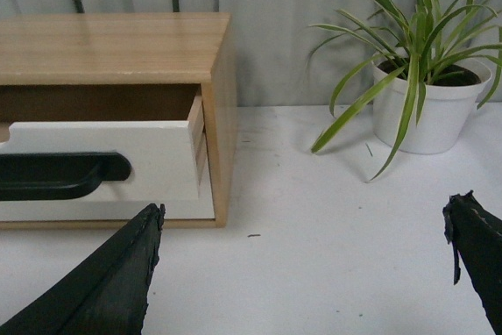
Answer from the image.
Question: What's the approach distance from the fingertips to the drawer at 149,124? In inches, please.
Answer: Looks like 6.6 in.

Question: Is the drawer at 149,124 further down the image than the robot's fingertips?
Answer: No.

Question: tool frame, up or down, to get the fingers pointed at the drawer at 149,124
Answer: Shift down.

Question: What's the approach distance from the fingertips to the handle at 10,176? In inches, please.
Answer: Looks like 5.6 in.

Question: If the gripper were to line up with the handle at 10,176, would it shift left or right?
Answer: The answer is left.

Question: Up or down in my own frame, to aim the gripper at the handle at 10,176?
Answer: Go down.

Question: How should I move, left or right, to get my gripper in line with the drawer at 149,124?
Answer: Going by the photo, left.

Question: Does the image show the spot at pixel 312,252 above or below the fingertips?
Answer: In the image, the spot at pixel 312,252 is below the fingertips.

